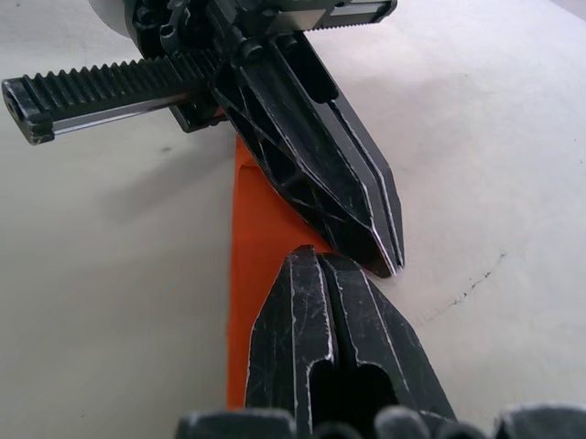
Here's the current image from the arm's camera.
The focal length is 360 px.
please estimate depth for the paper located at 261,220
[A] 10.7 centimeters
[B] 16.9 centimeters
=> [A] 10.7 centimeters
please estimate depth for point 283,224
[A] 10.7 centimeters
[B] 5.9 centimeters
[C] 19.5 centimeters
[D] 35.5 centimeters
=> [A] 10.7 centimeters
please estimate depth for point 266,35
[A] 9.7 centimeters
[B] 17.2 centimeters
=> [A] 9.7 centimeters
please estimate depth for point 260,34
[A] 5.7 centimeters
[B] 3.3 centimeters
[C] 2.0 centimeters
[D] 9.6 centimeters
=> [D] 9.6 centimeters
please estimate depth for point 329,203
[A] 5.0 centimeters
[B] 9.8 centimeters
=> [B] 9.8 centimeters
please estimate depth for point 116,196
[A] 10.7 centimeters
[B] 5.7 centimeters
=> [A] 10.7 centimeters
